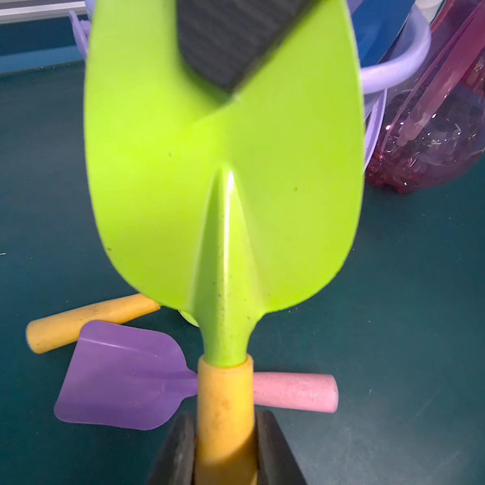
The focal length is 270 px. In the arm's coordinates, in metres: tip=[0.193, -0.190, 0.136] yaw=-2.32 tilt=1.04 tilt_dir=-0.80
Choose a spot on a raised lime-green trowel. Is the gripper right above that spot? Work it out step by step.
Raised lime-green trowel: pixel (222, 188)
Where the gripper would land: (228, 416)
Gap right in the picture ≈ -0.008 m
Gap up in the picture ≈ 0.043 m
Picture right, in the arm's axes = (cos(yaw), sin(yaw)) = (cos(-2.32), sin(-2.32)) = (-0.681, -0.732)
Picture up, in the arm's axes = (-sin(yaw), cos(yaw)) = (0.732, -0.681)
Move = gap right × picture right + gap up × picture up = -0.008 × (-0.681, -0.732) + 0.043 × (0.732, -0.681) = (0.037, -0.023) m
New position = tip + move = (0.193, -0.190) + (0.037, -0.023) = (0.230, -0.213) m
Length of the move = √(0.037² + (-0.023)²) = 0.044 m
Lined up (within 0.02 m)? 0.044 ≥ 0.02, so no
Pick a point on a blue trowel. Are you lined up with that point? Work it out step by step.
Blue trowel: pixel (378, 37)
Where the gripper would land: (228, 416)
Gap right in the picture ≈ 0.094 m
Gap up in the picture ≈ 0.204 m
Picture right, in the arm's axes = (cos(yaw), sin(yaw)) = (cos(-2.32), sin(-2.32)) = (-0.681, -0.732)
Picture up, in the arm's axes = (-sin(yaw), cos(yaw)) = (0.732, -0.681)
Move = gap right × picture right + gap up × picture up = 0.094 × (-0.681, -0.732) + 0.204 × (0.732, -0.681) = (0.085, -0.208) m
New position = tip + move = (0.193, -0.190) + (0.085, -0.208) = (0.278, -0.398) m
Length of the move = √(0.085² + (-0.208)²) = 0.225 m
Lined up (within 0.02 m)? 0.225 ≥ 0.02, so no
